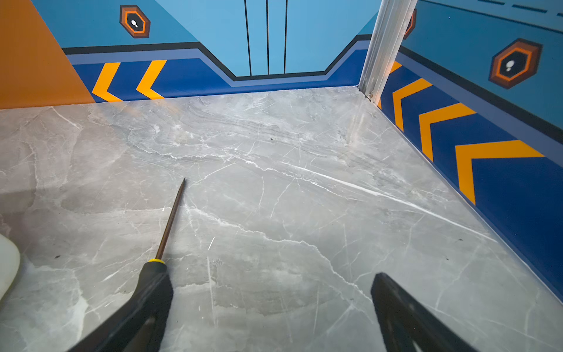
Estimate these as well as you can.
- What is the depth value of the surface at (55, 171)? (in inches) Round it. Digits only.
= 10
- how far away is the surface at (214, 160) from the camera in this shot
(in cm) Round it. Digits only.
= 27
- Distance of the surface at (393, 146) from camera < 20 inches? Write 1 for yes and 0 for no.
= 1
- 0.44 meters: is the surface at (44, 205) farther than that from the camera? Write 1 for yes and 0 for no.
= 0
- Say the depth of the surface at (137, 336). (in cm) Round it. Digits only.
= 8
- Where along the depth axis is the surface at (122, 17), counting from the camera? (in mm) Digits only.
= 328
